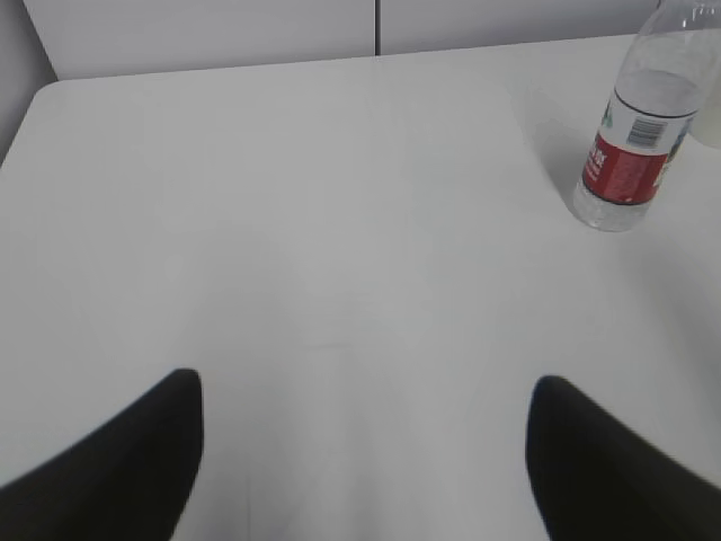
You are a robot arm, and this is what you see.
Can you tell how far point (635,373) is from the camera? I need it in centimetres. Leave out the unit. 39.8
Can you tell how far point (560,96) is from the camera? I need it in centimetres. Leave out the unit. 65.3
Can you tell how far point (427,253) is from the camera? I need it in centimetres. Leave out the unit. 48.5
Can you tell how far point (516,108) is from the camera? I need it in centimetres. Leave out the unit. 63.8
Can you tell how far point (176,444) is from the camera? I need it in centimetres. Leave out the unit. 8.6
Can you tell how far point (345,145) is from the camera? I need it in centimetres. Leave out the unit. 59.7
